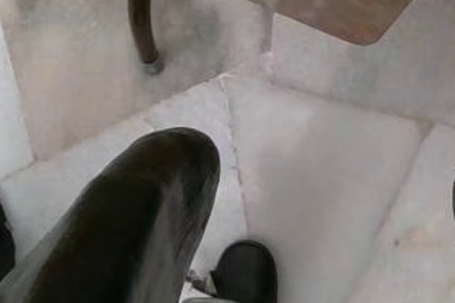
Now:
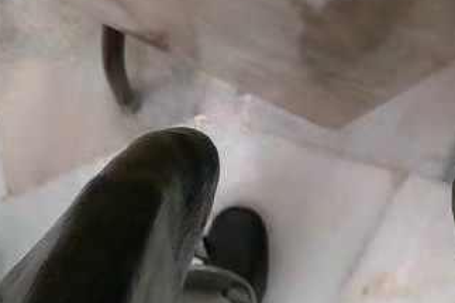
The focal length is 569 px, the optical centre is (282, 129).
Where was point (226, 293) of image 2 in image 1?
moved
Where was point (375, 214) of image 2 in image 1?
[402, 165]
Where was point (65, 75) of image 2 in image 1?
[87, 39]
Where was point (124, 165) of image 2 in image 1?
on the gripper
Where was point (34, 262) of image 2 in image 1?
on the gripper
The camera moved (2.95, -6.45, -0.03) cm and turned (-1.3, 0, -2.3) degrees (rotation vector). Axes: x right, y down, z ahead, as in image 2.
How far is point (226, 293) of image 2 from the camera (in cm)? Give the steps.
In image 1: it moved, so can't triangulate
Estimated depth ≈ 35.6 cm
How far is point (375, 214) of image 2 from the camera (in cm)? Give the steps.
In image 1: (402, 165)
Lens distortion: small
Corrected for the turn = (402, 165) rotated by (1.3, 0, 2.3) degrees = (401, 157)
Shift in y = 157 − 214 = -57 px
Pixels from centre = 157 − 129 = 28 px
Depth = (focal length × move down − pixels from centre × move ahead) / shift = (569 × (-6.45) − 28 × (-0.03)) / (-57) = (-3670.05 − (-0.84)) / (-57) = -3669.21 / (-57) = 64.4 cm
